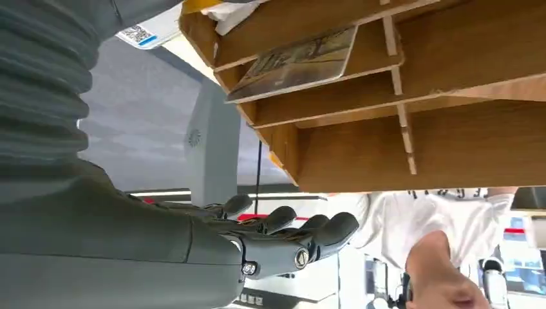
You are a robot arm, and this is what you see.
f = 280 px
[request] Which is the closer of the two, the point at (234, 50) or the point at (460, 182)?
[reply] The point at (234, 50)
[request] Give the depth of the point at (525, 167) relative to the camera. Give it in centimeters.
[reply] 17.9 cm
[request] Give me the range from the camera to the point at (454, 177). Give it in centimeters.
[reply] 19.6 cm
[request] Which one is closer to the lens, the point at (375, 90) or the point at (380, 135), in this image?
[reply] The point at (375, 90)
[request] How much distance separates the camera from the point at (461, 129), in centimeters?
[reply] 20.4 cm
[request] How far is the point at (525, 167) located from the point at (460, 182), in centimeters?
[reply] 3.7 cm
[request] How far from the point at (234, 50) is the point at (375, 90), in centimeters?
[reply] 8.9 cm
